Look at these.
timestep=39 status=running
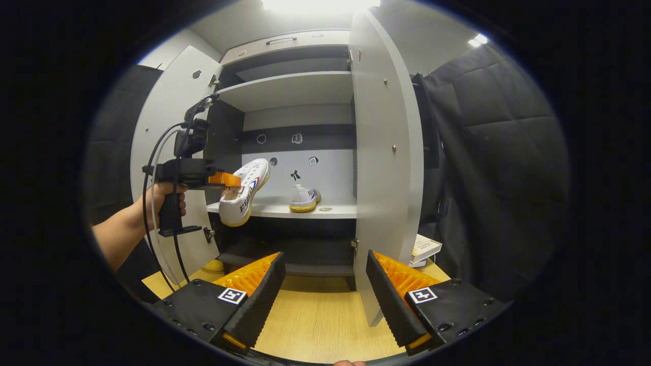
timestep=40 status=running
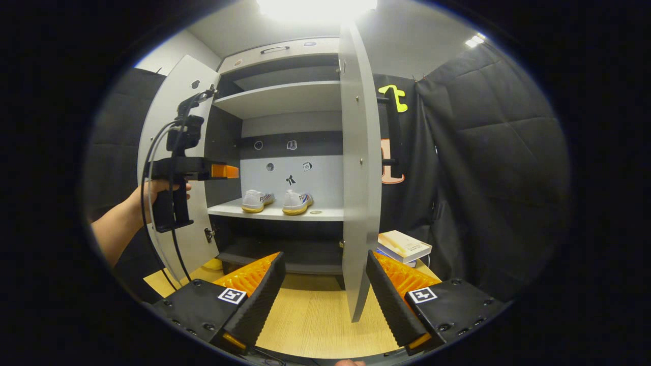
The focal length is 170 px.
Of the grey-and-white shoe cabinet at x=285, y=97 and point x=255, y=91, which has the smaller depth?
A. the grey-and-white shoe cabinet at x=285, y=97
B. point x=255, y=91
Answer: B
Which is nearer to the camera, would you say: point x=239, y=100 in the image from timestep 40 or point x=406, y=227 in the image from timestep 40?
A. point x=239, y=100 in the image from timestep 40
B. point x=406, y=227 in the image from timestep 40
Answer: A
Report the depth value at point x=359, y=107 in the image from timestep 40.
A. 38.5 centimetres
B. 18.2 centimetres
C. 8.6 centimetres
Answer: B
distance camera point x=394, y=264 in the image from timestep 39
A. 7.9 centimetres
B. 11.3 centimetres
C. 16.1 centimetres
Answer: B
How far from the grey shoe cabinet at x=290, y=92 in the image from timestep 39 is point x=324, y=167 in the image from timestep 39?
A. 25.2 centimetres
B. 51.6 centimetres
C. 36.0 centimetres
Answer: C
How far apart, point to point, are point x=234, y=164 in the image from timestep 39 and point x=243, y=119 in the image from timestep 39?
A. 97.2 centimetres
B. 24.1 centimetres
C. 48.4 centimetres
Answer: B
